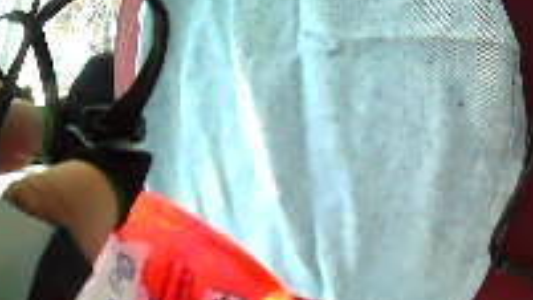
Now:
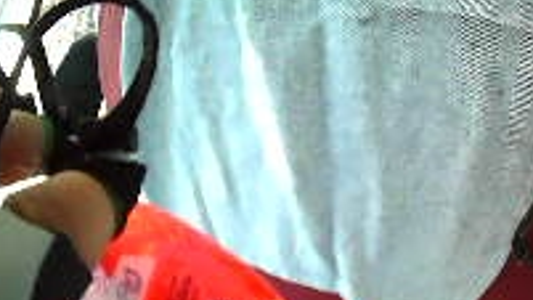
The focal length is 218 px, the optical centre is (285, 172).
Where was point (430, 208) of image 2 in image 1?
[402, 218]
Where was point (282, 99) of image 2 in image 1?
[268, 122]
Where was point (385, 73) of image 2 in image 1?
[352, 96]
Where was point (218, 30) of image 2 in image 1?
[218, 62]
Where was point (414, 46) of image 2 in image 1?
[376, 70]
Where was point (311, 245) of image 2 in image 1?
[297, 255]
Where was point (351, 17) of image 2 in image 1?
[322, 50]
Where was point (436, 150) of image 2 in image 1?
[401, 162]
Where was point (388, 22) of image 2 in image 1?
[353, 52]
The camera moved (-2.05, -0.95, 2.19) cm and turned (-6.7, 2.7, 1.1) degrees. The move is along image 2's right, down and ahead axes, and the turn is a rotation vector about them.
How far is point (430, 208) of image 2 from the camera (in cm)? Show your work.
Match in image 1: (402, 218)
Lens distortion: too large to triangulate
Depth ≈ 12.4 cm
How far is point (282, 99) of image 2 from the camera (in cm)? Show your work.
Match in image 1: (268, 122)
Lens distortion: small
Without the rotation = (268, 122) rotated by (6.7, -2.7, -1.1) degrees = (256, 94)
Shift in x = 256 - 282 = -26 px
Pixels from centre = 256 - 285 = -29 px
Depth = (focal length · move right - pixels from centre · move ahead) / shift = (218 · (-2.05) - (-29) · 2.19) / (-26) = (-446.9 - (-63.51)) / (-26) = -383.39 / (-26) = 14.7 cm
